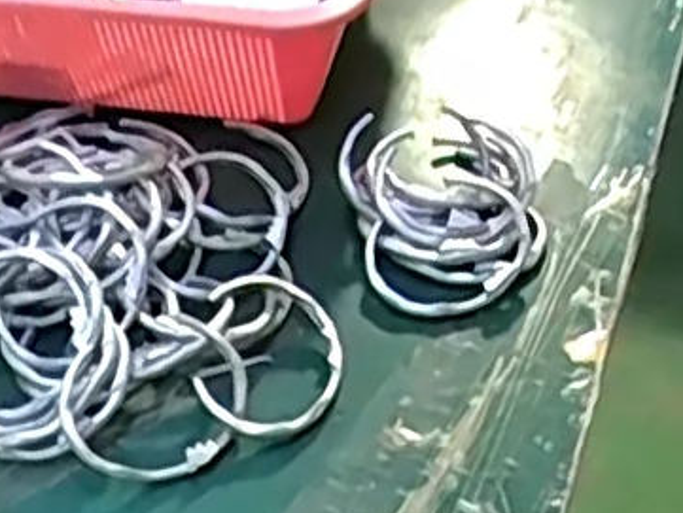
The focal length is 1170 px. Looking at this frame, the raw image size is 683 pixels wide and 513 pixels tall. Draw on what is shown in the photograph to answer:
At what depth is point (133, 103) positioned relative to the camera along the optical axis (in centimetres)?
55.0

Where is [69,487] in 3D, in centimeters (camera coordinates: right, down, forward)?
(-9.7, 8.2, 40.8)

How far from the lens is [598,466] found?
52.71 inches

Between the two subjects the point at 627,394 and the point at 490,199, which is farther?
the point at 627,394

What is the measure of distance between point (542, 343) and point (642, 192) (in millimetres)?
100

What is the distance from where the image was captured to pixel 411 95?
0.570m

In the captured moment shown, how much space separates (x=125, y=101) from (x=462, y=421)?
23.2 cm

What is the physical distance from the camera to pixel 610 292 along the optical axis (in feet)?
1.544

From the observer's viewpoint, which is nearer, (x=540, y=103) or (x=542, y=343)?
(x=542, y=343)

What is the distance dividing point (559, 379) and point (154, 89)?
234mm

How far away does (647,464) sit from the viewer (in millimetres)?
1336

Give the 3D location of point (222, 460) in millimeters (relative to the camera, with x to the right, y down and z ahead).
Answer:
(-43, 73, 414)

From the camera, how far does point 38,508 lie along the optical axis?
0.402 m

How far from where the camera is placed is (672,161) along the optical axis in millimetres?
1639

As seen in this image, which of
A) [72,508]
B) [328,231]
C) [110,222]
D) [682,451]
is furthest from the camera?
[682,451]

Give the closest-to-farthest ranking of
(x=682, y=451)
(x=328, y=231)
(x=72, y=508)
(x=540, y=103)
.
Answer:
1. (x=72, y=508)
2. (x=328, y=231)
3. (x=540, y=103)
4. (x=682, y=451)

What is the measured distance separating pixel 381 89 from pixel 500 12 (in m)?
0.087

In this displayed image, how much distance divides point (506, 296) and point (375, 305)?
5.2cm

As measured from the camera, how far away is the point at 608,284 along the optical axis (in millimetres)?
473

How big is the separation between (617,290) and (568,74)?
0.138 m

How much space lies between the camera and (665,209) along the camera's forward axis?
1593 millimetres

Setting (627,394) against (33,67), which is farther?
(627,394)

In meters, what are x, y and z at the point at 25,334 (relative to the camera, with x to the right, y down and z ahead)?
(-0.126, 0.031, 0.458)
